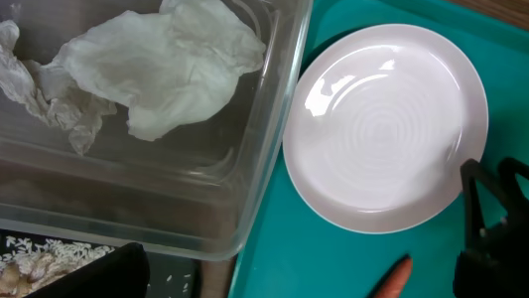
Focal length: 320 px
### Were the photo reflected across its vertical midline, where would the carrot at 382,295 end up, right or left?
left

### If you push the white bowl at 386,130 toward the centre of the photo, on which side of it are you, left or right?
right

### In the camera image, with column numbers increasing leftward, does the carrot have a larger or smaller column number than the gripper?
smaller

